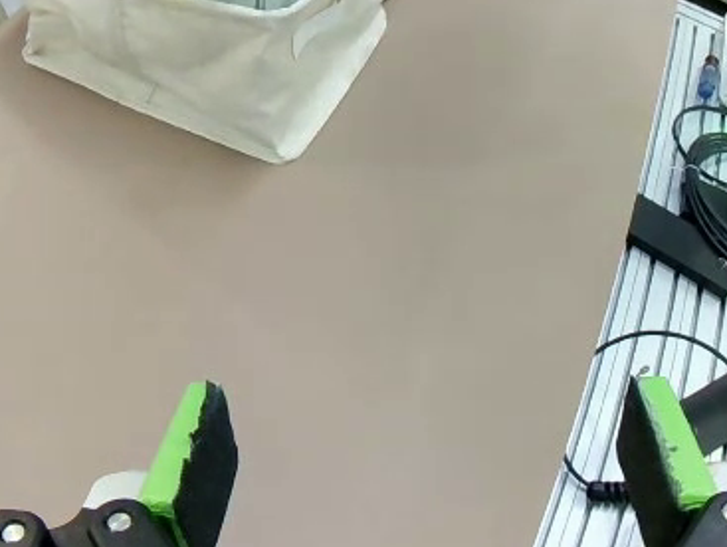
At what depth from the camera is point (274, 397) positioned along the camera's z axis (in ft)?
1.488

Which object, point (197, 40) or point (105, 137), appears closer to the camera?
point (197, 40)

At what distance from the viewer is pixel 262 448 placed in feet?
1.427

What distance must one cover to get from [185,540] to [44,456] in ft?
1.173

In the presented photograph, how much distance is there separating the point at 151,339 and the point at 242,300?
6.8 centimetres

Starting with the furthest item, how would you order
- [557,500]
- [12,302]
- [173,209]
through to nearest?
[557,500] > [173,209] > [12,302]

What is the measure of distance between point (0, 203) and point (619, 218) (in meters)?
0.490

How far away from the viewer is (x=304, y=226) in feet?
1.716

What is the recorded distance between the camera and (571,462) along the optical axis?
595mm

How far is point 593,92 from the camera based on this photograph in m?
0.637

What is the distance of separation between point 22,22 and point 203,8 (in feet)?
0.914

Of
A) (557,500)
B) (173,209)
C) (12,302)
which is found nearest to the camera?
(12,302)

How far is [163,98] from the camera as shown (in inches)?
21.40

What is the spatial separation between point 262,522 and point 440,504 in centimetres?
10.9

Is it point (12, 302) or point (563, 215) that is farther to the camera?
point (563, 215)

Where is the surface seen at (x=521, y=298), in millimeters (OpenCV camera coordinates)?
(114, 19, 512)

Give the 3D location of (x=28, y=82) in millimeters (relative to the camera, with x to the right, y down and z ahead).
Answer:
(-295, -160, 565)

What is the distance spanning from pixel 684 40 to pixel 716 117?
0.165m

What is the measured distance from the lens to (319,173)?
54.9cm

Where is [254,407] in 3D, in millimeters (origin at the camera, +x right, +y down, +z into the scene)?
(-69, 85, 448)

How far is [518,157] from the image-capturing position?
1.905 ft

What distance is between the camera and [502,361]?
483mm

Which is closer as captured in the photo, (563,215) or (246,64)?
(246,64)
